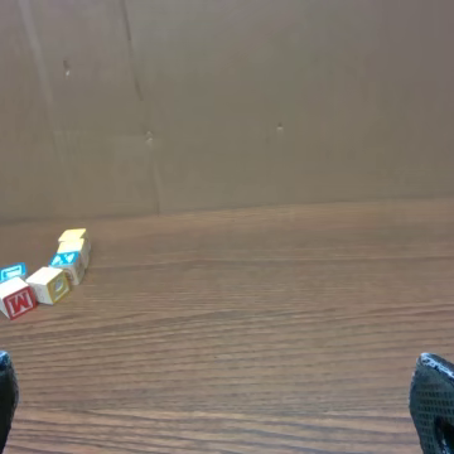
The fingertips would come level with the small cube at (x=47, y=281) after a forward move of 30.7 centimeters.
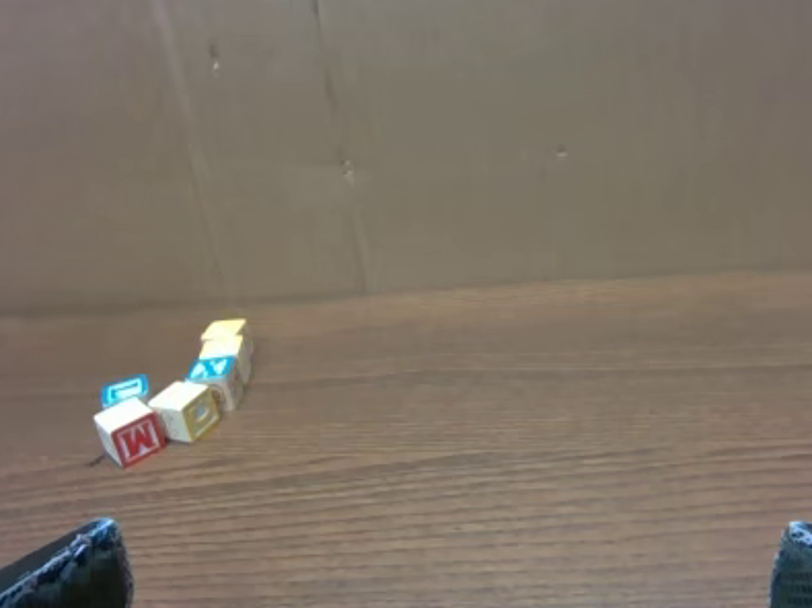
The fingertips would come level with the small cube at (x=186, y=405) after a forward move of 30.8 centimeters.
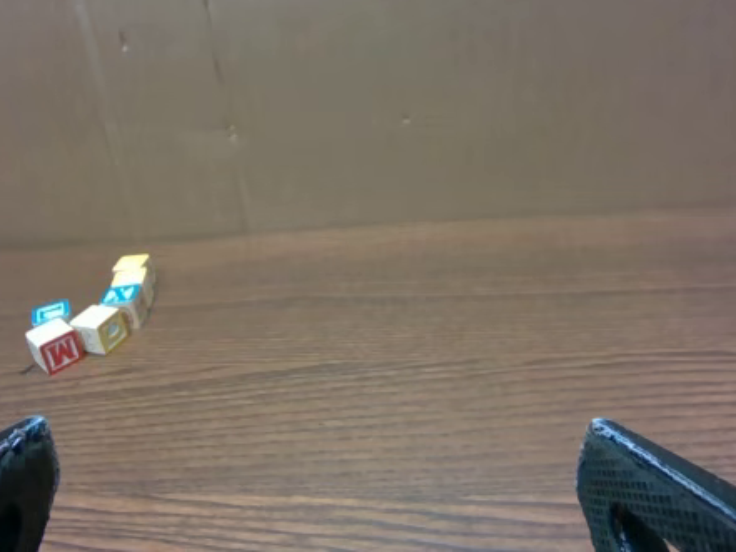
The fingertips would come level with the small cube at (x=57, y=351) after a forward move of 29.2 centimeters.
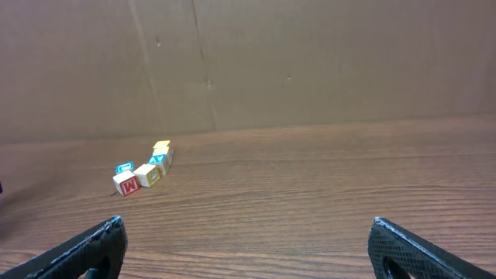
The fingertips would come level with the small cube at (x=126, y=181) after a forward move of 29.3 centimeters.
